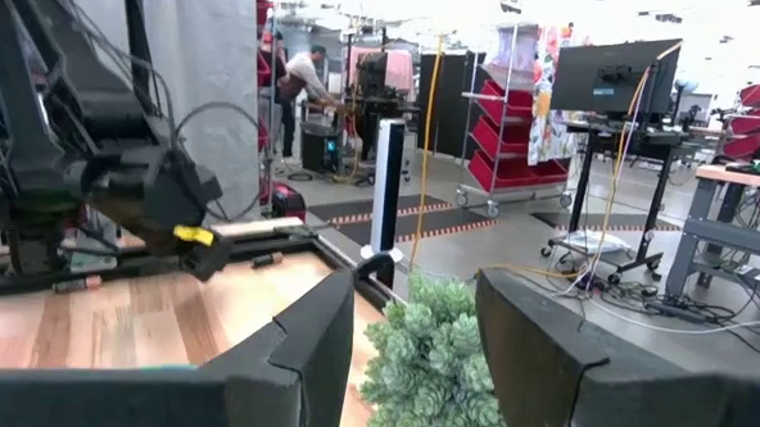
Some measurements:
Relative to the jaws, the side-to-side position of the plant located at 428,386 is two centimetres right.
